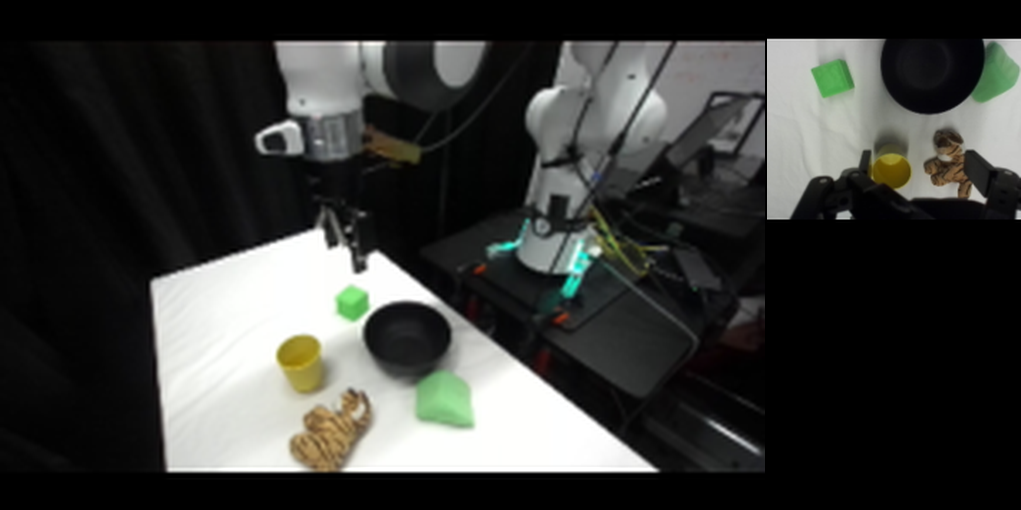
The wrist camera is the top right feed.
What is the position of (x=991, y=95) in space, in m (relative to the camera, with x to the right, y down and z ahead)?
(0.190, -0.062, 0.347)

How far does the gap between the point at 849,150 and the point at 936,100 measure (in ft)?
0.744

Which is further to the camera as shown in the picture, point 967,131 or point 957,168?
point 967,131

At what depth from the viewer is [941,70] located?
359 mm

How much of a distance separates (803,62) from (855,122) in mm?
162

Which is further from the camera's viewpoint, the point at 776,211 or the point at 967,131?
the point at 776,211

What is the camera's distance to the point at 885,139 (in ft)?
1.321

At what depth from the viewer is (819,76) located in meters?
0.316

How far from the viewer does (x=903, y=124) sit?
0.394 m

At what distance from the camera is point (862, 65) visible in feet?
1.177

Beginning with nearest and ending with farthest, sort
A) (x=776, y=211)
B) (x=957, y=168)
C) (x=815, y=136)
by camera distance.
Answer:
1. (x=957, y=168)
2. (x=815, y=136)
3. (x=776, y=211)

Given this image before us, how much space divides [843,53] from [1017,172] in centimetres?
48.9

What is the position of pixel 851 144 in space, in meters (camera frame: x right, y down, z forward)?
(-0.102, 0.041, 0.405)

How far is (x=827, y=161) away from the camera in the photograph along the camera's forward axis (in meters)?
0.416

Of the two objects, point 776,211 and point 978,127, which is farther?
point 776,211

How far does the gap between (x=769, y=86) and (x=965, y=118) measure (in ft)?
1.425

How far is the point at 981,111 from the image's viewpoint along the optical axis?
39.0 centimetres

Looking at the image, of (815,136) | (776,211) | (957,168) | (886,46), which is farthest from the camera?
(776,211)

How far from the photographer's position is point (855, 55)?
0.353 metres

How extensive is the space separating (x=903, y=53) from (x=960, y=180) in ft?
0.933

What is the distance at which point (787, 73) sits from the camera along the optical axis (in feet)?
1.182

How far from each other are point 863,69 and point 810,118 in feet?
0.532

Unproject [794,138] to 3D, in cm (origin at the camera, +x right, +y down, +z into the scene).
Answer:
(-23.2, 2.7, 39.9)
